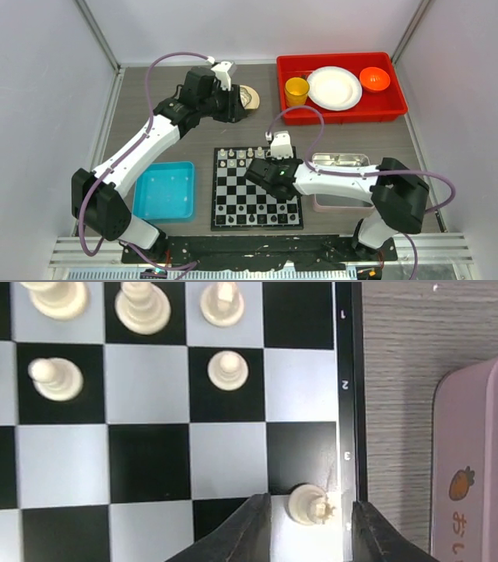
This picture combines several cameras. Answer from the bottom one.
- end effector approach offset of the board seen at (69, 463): 28 millimeters.
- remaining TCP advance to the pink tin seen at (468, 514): 28 millimeters.
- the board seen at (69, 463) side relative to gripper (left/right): Left.
